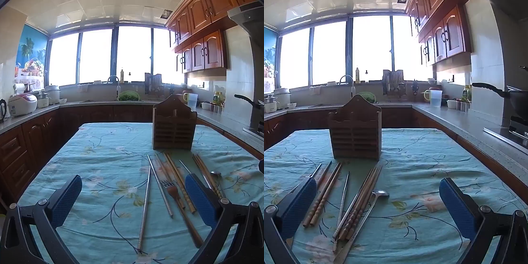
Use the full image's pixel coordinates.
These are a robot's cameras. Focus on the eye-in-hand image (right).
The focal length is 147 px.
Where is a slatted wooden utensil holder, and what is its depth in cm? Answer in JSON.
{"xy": [356, 132], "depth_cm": 40.3}
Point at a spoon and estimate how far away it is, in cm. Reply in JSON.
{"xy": [380, 194], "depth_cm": 27.5}
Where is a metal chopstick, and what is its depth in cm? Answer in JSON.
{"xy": [343, 198], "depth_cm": 25.8}
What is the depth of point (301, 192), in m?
0.078
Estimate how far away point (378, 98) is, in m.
1.934
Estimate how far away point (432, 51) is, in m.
1.392
